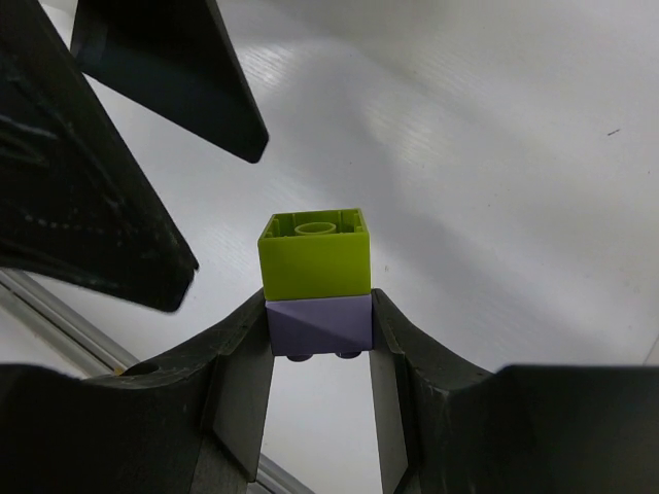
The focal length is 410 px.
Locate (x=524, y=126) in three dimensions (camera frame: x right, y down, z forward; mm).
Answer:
(115, -73, 249)

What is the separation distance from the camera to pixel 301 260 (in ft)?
0.378

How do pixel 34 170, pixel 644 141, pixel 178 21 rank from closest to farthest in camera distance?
pixel 34 170 → pixel 178 21 → pixel 644 141

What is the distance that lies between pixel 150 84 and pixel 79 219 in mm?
94

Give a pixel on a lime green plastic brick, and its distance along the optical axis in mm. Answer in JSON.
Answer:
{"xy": [314, 255], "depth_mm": 115}

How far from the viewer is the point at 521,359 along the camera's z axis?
0.272 metres

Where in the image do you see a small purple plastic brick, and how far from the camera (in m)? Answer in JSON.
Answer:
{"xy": [318, 322], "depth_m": 0.122}

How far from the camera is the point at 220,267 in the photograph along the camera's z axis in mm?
321

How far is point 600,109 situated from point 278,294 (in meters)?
0.230

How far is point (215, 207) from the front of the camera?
0.314 meters

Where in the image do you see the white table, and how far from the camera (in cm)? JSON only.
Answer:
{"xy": [495, 154], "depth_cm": 25.6}

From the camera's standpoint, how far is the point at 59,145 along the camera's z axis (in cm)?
7.0

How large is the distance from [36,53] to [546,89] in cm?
25.8

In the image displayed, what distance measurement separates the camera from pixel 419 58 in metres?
0.259

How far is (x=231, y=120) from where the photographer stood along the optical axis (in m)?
0.156

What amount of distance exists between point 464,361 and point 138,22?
0.496 ft

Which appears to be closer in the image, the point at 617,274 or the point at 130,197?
the point at 130,197

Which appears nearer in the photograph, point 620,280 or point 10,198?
point 10,198

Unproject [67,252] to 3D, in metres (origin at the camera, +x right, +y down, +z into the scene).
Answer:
(-0.055, 0.002, 0.081)

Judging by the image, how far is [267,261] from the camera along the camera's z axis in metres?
0.115
